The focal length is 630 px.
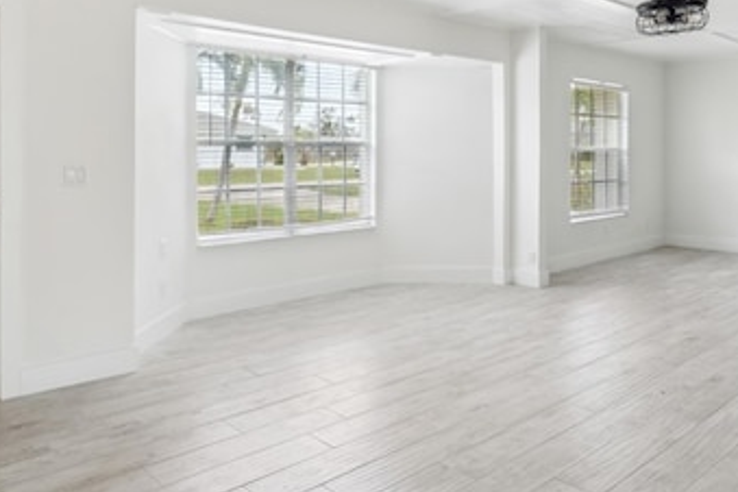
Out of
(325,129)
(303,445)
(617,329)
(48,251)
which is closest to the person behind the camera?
(303,445)

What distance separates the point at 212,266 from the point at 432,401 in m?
2.49

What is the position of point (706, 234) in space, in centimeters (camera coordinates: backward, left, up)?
(-860, -462, 19)

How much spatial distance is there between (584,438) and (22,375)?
3016mm

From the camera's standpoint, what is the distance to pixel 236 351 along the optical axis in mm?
4474

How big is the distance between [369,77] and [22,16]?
3.44m

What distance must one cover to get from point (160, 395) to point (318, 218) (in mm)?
2713

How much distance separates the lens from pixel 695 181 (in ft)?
28.2

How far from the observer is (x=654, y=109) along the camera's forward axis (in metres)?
8.58

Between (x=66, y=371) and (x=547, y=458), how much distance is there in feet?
8.93

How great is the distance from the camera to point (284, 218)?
5.86m

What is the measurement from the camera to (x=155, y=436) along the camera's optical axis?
10.6ft

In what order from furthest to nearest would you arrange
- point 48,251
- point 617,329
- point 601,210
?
point 601,210 > point 617,329 > point 48,251

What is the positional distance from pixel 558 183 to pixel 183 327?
4320 mm

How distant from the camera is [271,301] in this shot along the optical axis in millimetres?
5723

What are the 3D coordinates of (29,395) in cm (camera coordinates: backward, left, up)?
(-375, 189, -81)

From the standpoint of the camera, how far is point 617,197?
8.30 metres

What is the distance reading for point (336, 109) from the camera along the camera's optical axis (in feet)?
19.9

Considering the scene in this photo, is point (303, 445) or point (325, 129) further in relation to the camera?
point (325, 129)

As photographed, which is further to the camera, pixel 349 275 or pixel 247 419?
pixel 349 275

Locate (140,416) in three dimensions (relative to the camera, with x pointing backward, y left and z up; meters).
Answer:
(-3.46, 1.17, -0.86)

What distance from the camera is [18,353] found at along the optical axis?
3.71 meters

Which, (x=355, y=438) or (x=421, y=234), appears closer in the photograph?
(x=355, y=438)
